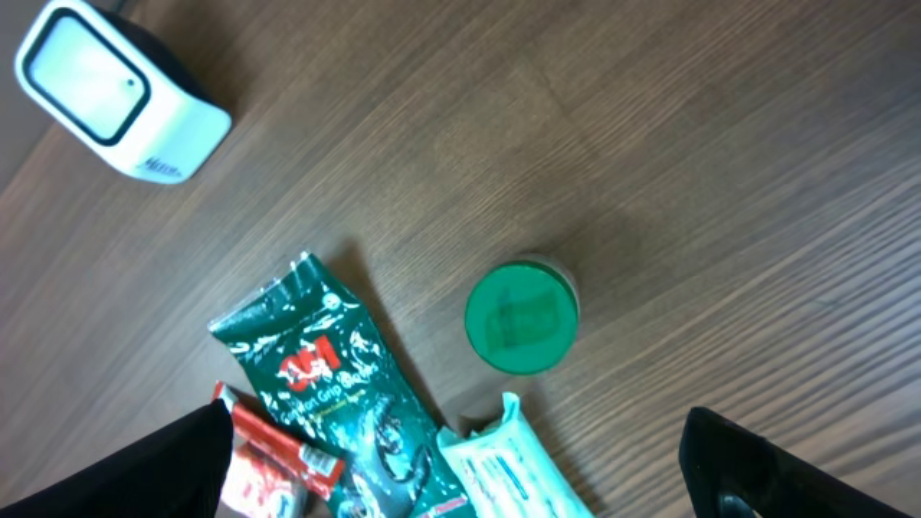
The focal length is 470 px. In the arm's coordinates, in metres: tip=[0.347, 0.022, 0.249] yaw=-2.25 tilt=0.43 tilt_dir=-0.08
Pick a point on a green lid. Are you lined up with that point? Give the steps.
Green lid: at (523, 304)
Spot straight below the gripper: (536, 295)
Gap right in the picture ≈ -0.007 m
Gap up in the picture ≈ -0.006 m
Picture right, in the arm's axes = (cos(yaw), sin(yaw)) = (cos(-2.25), sin(-2.25)) = (-0.628, -0.778)
Picture up, in the arm's axes = (-sin(yaw), cos(yaw)) = (0.778, -0.628)
Move = gap right × picture right + gap up × picture up = -0.007 × (-0.628, -0.778) + (-0.006) × (0.778, -0.628) = (0.000, 0.009) m
Target = tip + move = (0.347, 0.022) + (0.000, 0.009) = (0.347, 0.031) m
Length of the move = √(0.000² + 0.009²) = 0.009 m
Lined up (within 0.02 m)? 0.009 < 0.02, so yes
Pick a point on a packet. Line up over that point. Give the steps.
Packet: at (504, 466)
Spot straight below the gripper: (536, 295)
Gap right in the picture ≈ -0.025 m
Gap up in the picture ≈ -0.133 m
Picture right, in the arm's axes = (cos(yaw), sin(yaw)) = (cos(-2.25), sin(-2.25)) = (-0.628, -0.778)
Picture up, in the arm's axes = (-sin(yaw), cos(yaw)) = (0.778, -0.628)
Move = gap right × picture right + gap up × picture up = -0.025 × (-0.628, -0.778) + (-0.133) × (0.778, -0.628) = (-0.088, 0.103) m
Target = tip + move = (0.347, 0.022) + (-0.088, 0.103) = (0.259, 0.125) m
Length of the move = √((-0.088)² + 0.103²) = 0.135 m
Lined up before the move (within 0.02 m)? 0.135 ≥ 0.02, so no
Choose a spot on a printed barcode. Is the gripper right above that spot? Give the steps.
Printed barcode: at (318, 459)
Spot straight below the gripper: (536, 295)
Gap right in the picture ≈ -0.181 m
Gap up in the picture ≈ -0.155 m
Picture right, in the arm's axes = (cos(yaw), sin(yaw)) = (cos(-2.25), sin(-2.25)) = (-0.628, -0.778)
Picture up, in the arm's axes = (-sin(yaw), cos(yaw)) = (0.778, -0.628)
Move = gap right × picture right + gap up × picture up = -0.181 × (-0.628, -0.778) + (-0.155) × (0.778, -0.628) = (-0.007, 0.238) m
Target = tip + move = (0.347, 0.022) + (-0.007, 0.238) = (0.340, 0.260) m
Length of the move = √((-0.007)² + 0.238²) = 0.238 m
Lined up (within 0.02 m)? 0.238 ≥ 0.02, so no
